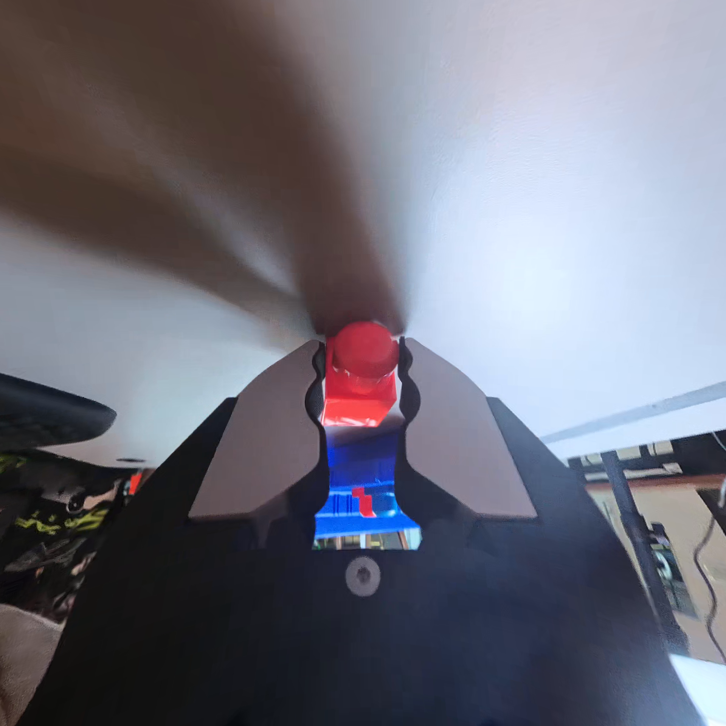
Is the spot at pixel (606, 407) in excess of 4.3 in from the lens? Yes
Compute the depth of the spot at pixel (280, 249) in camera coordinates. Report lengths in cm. 9.6 cm
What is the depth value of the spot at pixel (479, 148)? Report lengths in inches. 2.8 in
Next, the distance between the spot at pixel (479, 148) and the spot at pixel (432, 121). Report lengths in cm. 1.3 cm
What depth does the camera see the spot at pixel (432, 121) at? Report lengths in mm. 66 mm
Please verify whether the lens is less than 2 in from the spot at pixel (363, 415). No
